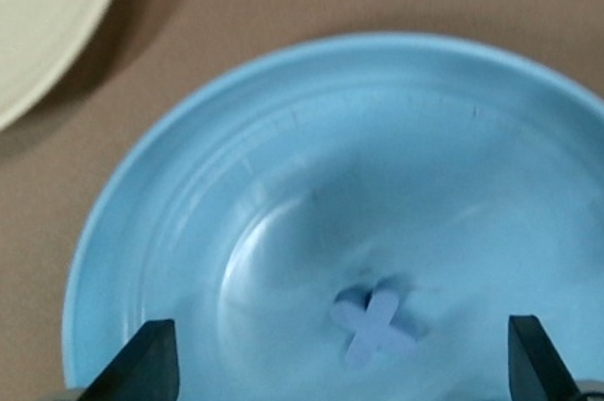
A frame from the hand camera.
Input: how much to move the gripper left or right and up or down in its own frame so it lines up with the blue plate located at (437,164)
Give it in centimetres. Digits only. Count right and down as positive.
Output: [2.9, -4.4]
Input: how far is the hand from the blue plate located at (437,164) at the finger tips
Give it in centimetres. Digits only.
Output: 5.7
